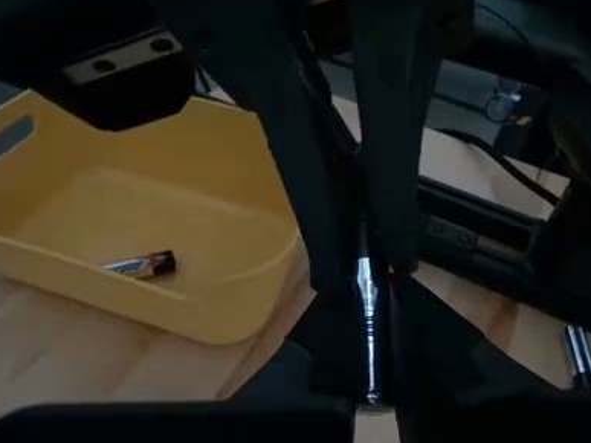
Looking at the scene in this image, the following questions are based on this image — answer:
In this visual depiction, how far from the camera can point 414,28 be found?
0.356 feet

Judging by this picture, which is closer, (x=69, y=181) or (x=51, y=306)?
(x=51, y=306)

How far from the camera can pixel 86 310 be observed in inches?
11.94

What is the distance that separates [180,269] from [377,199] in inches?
9.66

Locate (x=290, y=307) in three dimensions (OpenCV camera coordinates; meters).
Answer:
(-0.003, 0.055, 0.320)

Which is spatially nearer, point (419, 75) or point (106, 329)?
point (419, 75)

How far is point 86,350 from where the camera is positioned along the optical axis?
284 millimetres

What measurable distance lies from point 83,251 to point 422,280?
23.1cm

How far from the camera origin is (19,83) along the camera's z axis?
0.147 m

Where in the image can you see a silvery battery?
[365,313]

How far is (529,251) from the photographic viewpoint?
346 millimetres

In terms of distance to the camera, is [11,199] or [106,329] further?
[11,199]

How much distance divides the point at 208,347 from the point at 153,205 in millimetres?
129

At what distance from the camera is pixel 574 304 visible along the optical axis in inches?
12.65

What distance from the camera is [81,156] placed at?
37.6 centimetres

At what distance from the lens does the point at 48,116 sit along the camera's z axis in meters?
0.343

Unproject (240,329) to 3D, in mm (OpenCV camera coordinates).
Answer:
(-30, 60, 281)
